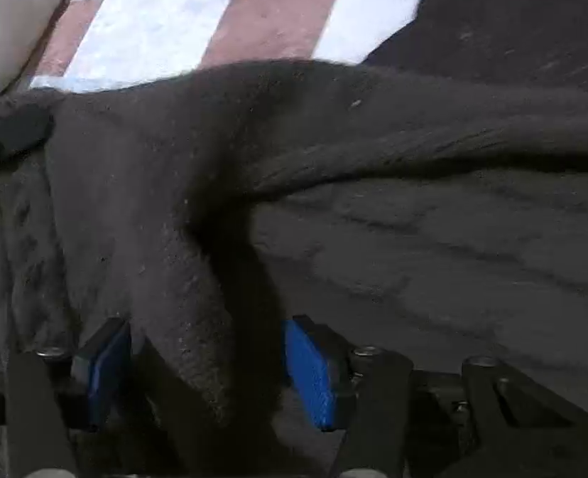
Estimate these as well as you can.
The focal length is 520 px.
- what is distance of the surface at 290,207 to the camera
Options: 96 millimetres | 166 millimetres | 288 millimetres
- 166 millimetres
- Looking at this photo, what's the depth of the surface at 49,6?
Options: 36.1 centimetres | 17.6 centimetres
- 36.1 centimetres
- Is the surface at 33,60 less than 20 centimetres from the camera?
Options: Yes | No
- No
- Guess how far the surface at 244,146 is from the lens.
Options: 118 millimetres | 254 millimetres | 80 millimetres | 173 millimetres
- 173 millimetres
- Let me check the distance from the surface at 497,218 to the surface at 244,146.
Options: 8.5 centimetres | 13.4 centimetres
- 8.5 centimetres
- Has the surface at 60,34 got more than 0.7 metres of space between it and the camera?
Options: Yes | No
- No
